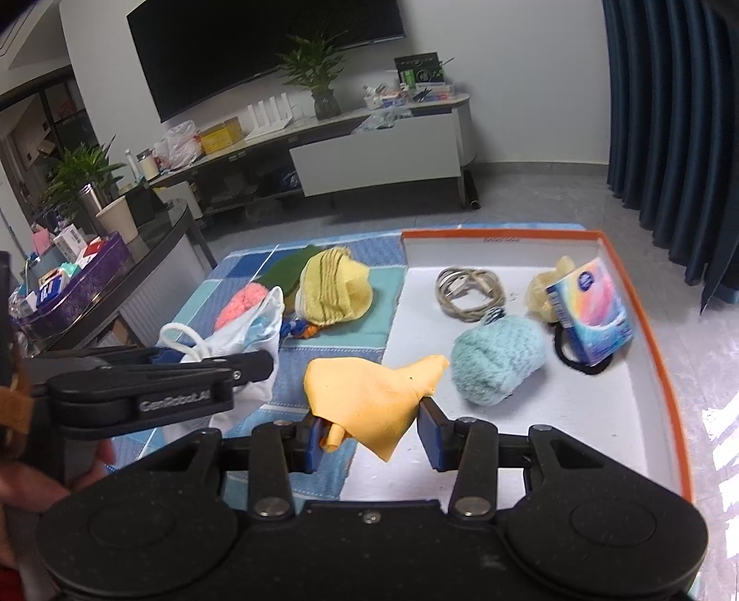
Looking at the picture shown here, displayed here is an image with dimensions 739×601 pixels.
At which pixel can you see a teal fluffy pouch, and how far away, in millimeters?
(497, 356), 205 millimeters

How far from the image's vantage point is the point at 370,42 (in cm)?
106.9

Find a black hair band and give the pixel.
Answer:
(578,358)

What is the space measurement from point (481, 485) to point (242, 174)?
5.381 feet

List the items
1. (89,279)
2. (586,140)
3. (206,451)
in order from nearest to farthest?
(206,451) < (89,279) < (586,140)

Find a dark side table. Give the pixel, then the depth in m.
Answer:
[139, 273], 0.527 m

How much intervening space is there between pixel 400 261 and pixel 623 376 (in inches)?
11.00

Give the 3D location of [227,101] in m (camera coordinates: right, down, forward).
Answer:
(-0.739, -1.133, 1.361)

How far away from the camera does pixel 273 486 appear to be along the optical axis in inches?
2.50

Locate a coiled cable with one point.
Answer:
[469, 291]

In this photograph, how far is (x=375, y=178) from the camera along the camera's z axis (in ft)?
3.784

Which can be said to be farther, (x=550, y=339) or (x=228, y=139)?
(x=228, y=139)

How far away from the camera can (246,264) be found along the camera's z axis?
509mm

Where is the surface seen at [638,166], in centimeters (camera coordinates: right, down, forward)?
(101.5, -60.9, 92.3)

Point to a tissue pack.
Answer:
(591, 312)

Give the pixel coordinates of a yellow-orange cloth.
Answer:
(370, 400)

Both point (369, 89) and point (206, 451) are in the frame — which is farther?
point (369, 89)

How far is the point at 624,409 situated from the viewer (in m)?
0.208

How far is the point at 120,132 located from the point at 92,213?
1615mm

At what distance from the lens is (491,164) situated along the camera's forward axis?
144.8 centimetres

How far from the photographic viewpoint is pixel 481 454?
76 millimetres

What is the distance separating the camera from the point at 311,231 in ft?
4.634

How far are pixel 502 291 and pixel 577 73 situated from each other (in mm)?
1465
